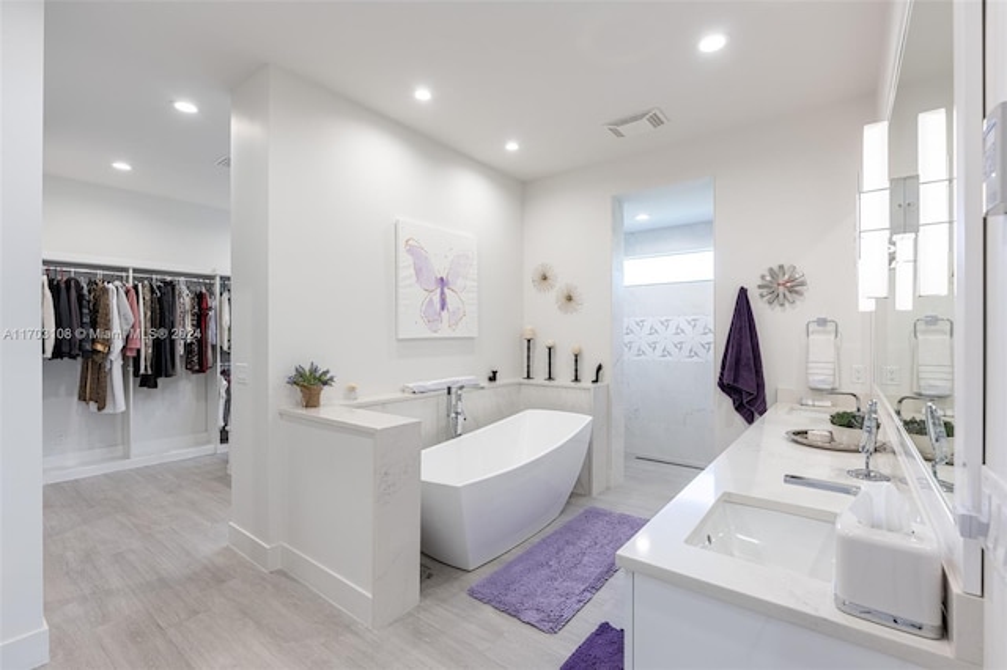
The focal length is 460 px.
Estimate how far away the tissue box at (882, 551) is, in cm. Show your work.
Edges: (888, 482), (888, 627)
Actual span ≈ 24.1 cm
Apparent span = 627 - 482 = 145 px
Depth = focal length * actual span / apparent span = 460 * 24.1 / 145 = 76.5 cm
